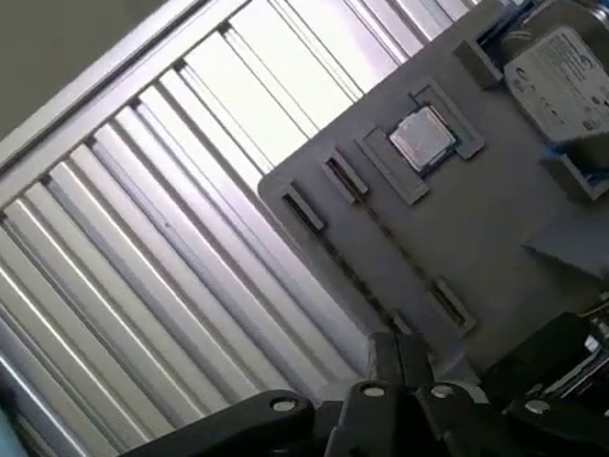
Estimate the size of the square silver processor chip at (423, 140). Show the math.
Real size ≈ 3.3 cm
Edges: (407, 118), (438, 160)
Size in the image = √((438 − 407)² + (160 − 118)²) = 52 px
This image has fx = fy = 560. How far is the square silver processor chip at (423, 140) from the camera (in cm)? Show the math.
Distance from the camera = focal length × real size / size in the image = 560 × 3.3 / 52 = 35.5 cm
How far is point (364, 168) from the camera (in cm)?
36.4
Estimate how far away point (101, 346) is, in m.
0.376
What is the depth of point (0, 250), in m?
0.374
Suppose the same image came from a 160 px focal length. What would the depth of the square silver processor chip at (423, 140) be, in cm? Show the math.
Distance from the camera = focal length × real size / size in the image = 160 × 3.3 / 52 = 10.2 cm
